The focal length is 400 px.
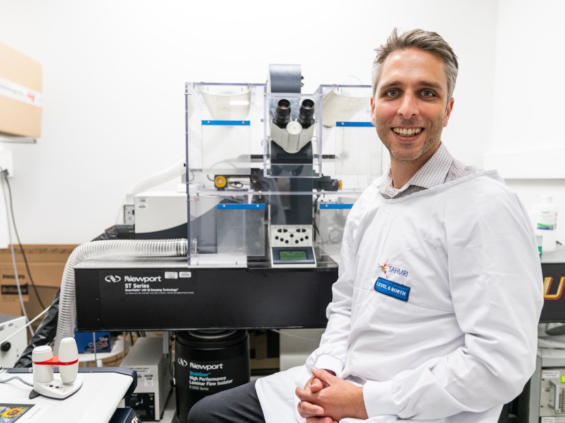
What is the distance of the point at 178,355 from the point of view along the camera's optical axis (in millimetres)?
1522

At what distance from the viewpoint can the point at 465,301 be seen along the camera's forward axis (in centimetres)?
90

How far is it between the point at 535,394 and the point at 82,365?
2078 mm

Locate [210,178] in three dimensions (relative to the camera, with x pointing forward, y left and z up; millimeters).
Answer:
(1473, 266, 121)

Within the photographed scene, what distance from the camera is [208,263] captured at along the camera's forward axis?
142cm

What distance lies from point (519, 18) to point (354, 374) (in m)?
2.48

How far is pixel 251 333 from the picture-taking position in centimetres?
209

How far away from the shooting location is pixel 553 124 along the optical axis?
7.14 feet

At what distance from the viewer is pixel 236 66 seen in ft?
8.33

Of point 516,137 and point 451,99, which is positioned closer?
point 451,99

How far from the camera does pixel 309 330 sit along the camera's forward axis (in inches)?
68.9

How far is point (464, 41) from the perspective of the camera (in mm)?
2692

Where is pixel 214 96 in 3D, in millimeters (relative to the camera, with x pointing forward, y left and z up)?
(1440, 242, 410)

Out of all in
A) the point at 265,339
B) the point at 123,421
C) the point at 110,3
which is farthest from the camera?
the point at 110,3

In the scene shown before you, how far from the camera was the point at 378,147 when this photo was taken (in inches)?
64.3

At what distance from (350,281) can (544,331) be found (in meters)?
1.01

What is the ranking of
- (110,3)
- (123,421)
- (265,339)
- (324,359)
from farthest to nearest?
(110,3) > (265,339) > (324,359) > (123,421)

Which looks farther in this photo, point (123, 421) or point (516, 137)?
point (516, 137)

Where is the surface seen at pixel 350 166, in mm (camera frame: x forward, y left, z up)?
(1644, -276, 181)

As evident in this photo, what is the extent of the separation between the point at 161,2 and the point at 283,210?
1.76 meters

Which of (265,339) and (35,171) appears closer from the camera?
(265,339)

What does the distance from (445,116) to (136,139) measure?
1986mm

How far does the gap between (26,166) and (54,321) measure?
1.36 m
